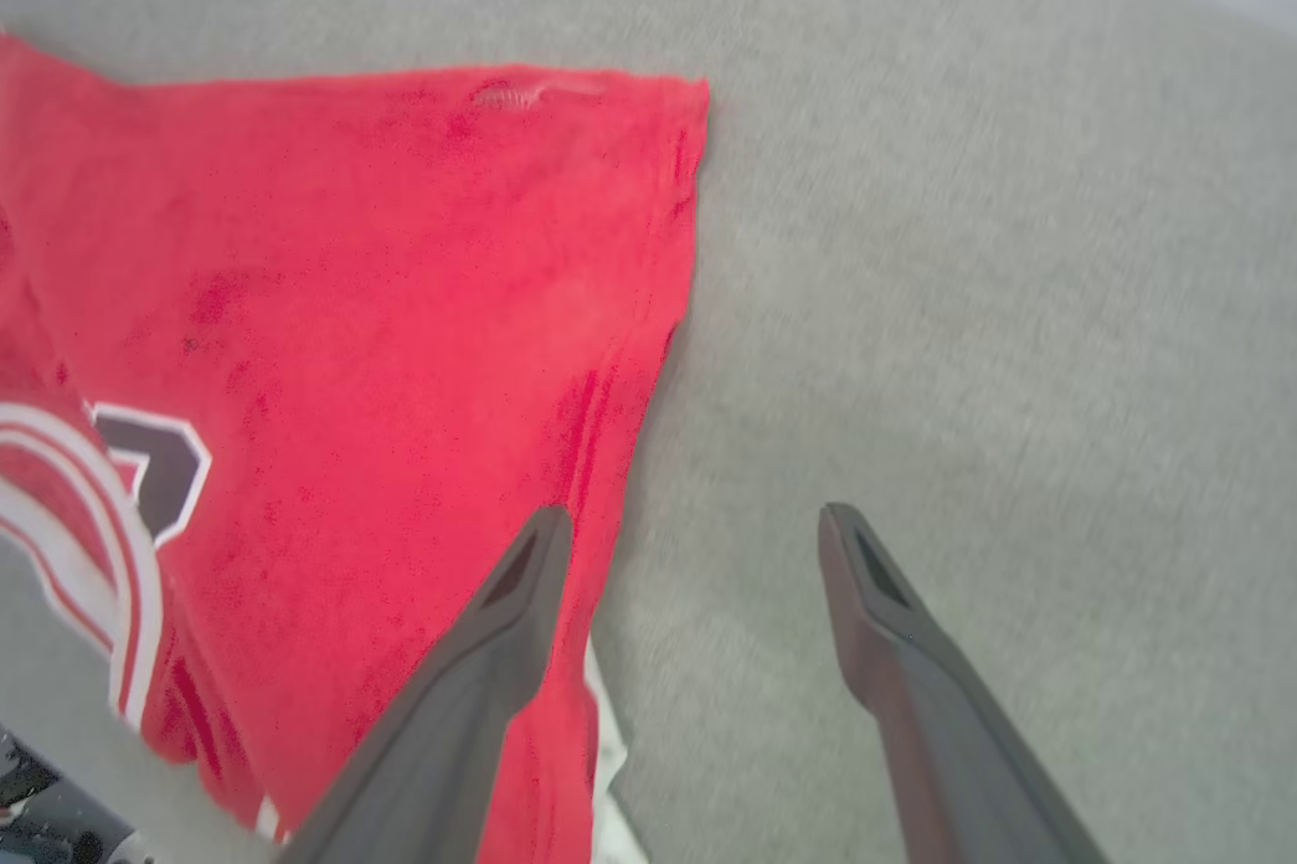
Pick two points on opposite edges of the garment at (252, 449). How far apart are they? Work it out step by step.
Physical size ≈ 26.3 cm
Opposite edges: (212, 793), (296, 81)
Size in the image = √((296 - 212)² + (793 - 81)²) = 717 px
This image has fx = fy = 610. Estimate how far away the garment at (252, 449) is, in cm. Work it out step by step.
Depth = focal length × physical size / size in the image = 610 × 26.3 / 717 = 22.4 cm
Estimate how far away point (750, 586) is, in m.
0.199
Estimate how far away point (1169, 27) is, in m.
0.229
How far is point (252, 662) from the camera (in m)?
0.199
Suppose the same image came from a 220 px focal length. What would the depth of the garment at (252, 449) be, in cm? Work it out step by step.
Depth = focal length × physical size / size in the image = 220 × 26.3 / 717 = 8.1 cm
